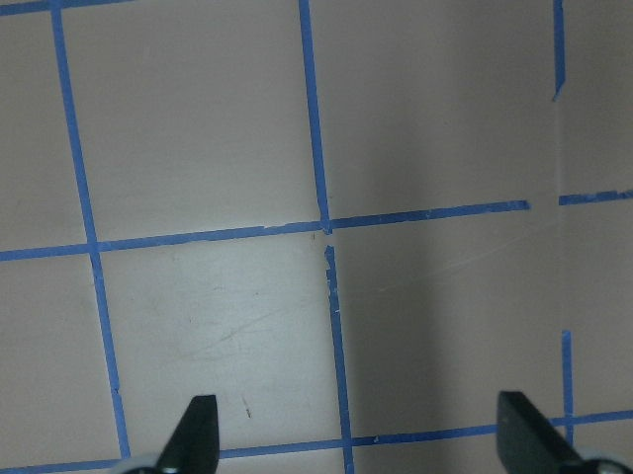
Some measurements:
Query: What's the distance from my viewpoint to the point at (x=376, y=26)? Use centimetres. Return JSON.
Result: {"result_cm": 44.1}
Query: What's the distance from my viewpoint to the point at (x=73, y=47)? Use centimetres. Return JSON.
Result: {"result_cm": 44.4}
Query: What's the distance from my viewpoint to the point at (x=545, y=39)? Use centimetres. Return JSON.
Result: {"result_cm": 44.1}
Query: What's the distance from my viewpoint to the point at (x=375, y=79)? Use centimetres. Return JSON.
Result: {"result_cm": 44.7}
